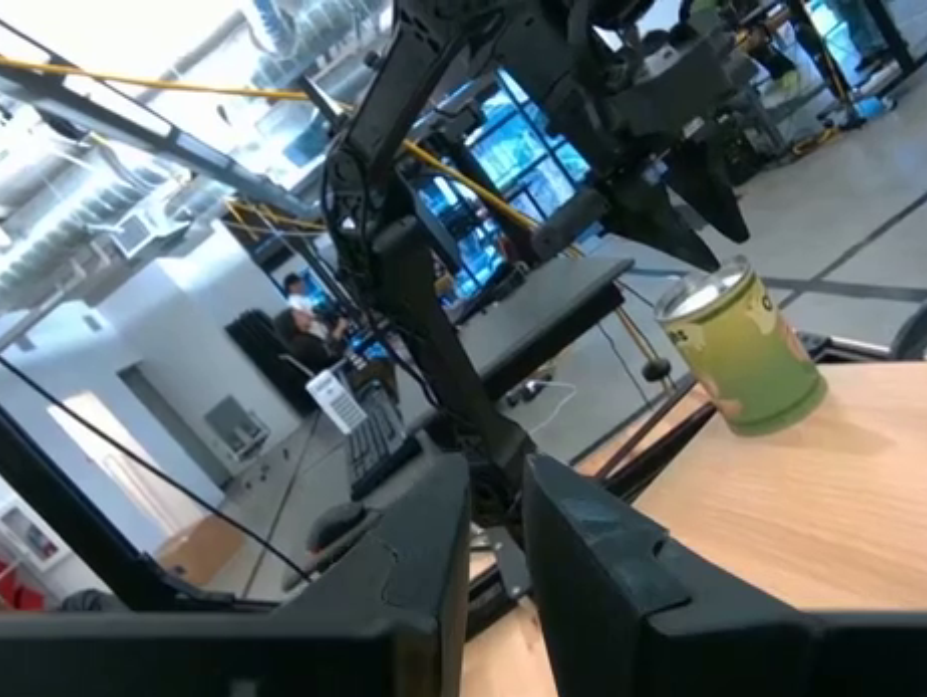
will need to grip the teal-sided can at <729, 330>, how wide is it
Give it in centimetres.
It's about 6.3 cm across.
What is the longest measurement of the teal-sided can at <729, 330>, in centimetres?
11.3 cm or so.
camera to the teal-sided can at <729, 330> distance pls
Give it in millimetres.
It's about 405 mm away.
